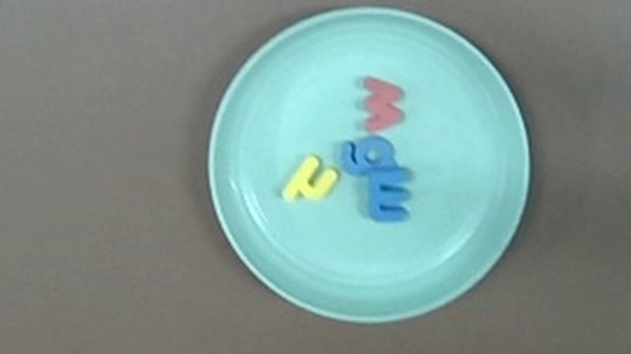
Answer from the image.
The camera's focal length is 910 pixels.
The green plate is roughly 0.200 m across.
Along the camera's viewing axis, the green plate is 0.593 m out.
